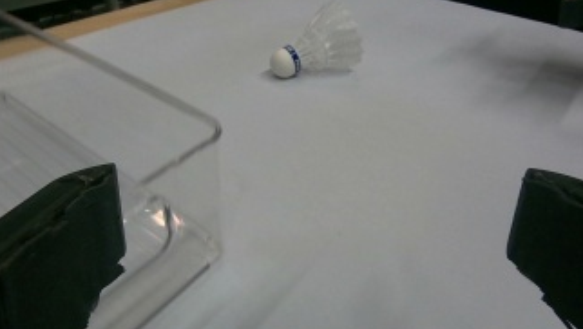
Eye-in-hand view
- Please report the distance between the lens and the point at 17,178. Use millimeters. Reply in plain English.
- From where the picture was taken, the point at 17,178 is about 235 mm away.
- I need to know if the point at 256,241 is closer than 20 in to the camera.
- yes
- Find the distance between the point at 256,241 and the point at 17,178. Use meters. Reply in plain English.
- Between the point at 256,241 and the point at 17,178, the distance is 0.154 m.
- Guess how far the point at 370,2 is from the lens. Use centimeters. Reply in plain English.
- From the lens, the point at 370,2 is about 54.1 cm away.
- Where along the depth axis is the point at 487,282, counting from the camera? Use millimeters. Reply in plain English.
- The point at 487,282 sits 209 mm from the camera.
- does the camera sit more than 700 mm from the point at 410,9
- no
